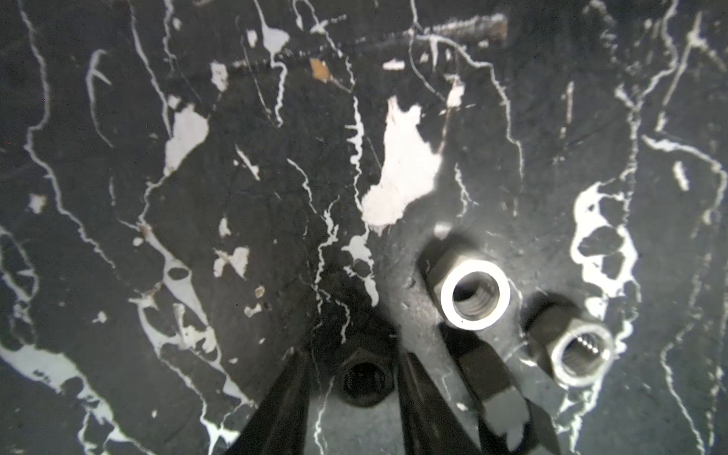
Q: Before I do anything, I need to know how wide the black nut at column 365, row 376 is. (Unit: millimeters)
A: 19 millimetres
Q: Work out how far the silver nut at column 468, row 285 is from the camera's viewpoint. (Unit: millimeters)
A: 95 millimetres
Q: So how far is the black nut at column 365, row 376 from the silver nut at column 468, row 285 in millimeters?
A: 50 millimetres
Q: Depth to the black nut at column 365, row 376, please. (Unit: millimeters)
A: 94 millimetres
